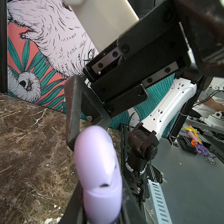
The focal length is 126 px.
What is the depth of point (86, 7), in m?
0.111
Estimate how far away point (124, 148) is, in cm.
52.8
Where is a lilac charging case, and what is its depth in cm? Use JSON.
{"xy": [98, 174], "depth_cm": 6.1}
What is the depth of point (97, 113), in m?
0.141
